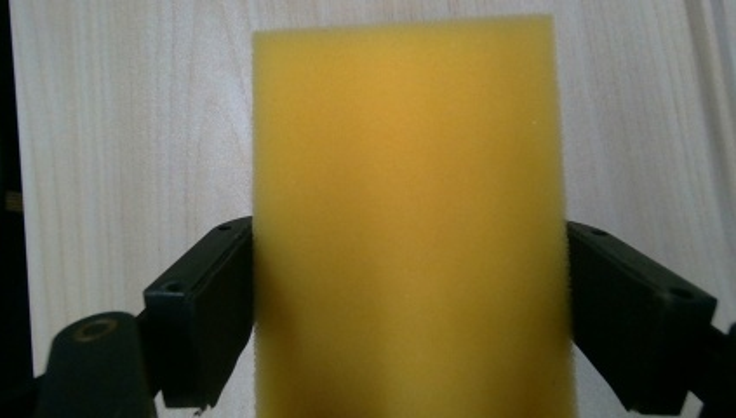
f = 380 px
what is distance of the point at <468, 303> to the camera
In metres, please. Approximately 0.07 m.
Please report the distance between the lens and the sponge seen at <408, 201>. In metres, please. Approximately 0.07 m.
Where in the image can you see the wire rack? Not found.
